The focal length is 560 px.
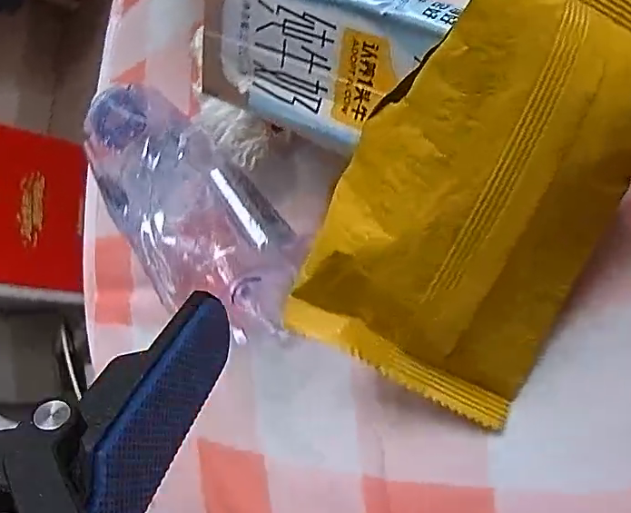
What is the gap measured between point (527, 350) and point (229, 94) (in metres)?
0.130

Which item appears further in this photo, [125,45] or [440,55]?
[125,45]

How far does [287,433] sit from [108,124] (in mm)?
172

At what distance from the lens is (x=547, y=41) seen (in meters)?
0.107

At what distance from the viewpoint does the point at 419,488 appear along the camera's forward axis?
186 millimetres

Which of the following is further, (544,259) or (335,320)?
(335,320)

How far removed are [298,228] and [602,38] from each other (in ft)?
0.474

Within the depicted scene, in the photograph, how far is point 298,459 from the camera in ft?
0.745

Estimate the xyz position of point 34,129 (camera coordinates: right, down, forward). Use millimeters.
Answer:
(-716, -267, 1247)

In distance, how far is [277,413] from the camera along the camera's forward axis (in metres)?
0.236

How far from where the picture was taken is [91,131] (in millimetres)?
284

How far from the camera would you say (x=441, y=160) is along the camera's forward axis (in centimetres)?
12.9

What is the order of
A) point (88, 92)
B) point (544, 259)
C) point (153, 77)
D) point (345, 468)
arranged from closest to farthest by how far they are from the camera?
point (544, 259) < point (345, 468) < point (153, 77) < point (88, 92)

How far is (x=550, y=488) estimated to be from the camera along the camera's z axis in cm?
15.3

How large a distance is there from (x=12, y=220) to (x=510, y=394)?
87.9cm

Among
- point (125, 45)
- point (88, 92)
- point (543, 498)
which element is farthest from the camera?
point (88, 92)

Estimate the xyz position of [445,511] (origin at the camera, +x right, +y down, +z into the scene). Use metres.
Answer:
(0.039, 0.091, 0.179)

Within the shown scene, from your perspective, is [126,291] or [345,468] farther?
[126,291]

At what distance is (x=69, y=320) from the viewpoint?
91.4 centimetres

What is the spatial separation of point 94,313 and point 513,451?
0.292m

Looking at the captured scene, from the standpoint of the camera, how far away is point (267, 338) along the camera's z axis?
0.240 metres

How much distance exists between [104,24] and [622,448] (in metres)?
1.222

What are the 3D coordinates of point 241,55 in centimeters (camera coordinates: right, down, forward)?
(-2.7, -6.5, 17.8)
